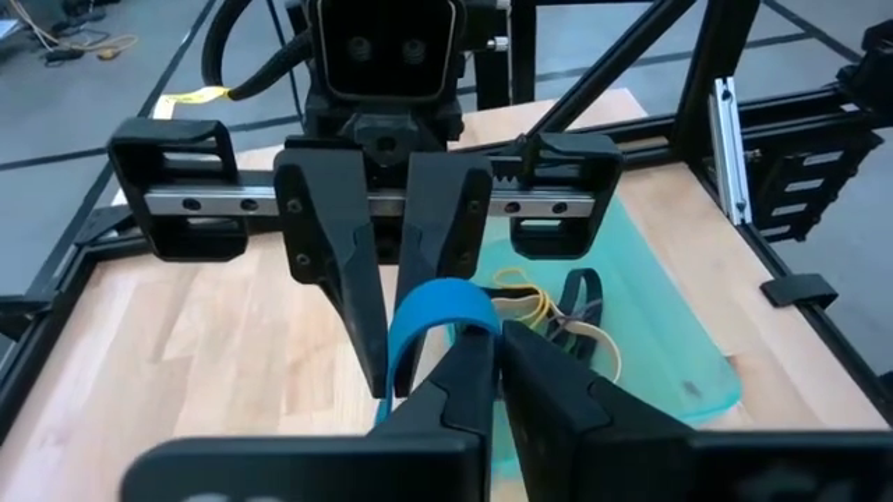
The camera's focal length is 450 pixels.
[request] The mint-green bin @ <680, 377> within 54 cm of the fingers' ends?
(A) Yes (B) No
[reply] A
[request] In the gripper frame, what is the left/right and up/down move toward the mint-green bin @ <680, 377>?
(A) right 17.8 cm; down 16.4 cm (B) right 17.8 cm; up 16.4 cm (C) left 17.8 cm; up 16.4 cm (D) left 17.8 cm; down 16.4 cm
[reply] A
